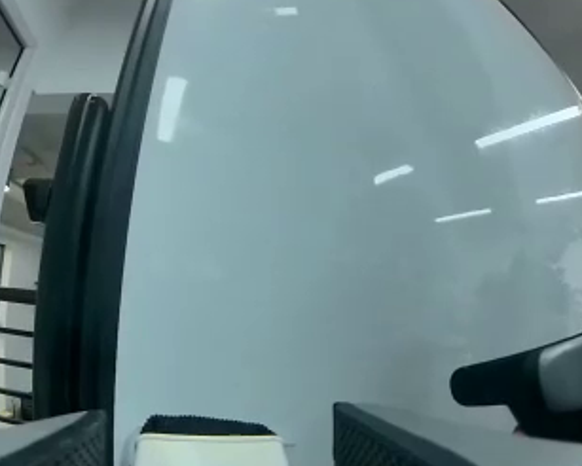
excess range of the surface at (247,101) relative to the surface at (146,302):
5 cm.
farther from camera (the surface at (65,169) vs the surface at (289,273)):
The surface at (289,273).
camera-nearest of the surface at (364,461) and the surface at (317,232):
The surface at (364,461).
